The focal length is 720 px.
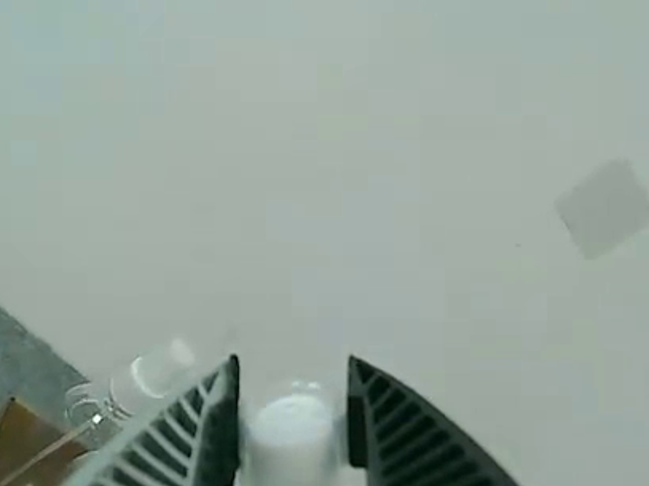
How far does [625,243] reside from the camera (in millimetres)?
574

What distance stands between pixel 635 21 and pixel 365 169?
0.220 meters

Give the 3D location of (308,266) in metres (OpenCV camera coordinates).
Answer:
(-0.013, 0.019, 0.579)

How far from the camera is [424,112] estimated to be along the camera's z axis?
543 millimetres

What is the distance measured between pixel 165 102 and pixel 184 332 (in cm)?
18.2

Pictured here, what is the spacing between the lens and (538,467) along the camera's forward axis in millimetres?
638

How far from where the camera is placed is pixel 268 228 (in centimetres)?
56.8

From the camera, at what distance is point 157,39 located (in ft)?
1.721

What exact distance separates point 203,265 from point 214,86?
0.137 meters

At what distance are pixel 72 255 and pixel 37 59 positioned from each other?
0.145m

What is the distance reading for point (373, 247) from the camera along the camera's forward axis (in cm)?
57.6

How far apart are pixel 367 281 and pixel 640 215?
22.1cm

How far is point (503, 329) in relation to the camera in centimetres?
59.9

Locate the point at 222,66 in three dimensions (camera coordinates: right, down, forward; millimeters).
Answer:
(-73, -126, 531)

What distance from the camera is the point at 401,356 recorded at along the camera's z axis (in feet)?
1.983

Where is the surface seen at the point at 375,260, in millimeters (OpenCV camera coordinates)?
(41, 14, 579)

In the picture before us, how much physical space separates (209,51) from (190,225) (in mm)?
130

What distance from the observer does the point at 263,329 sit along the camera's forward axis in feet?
1.928
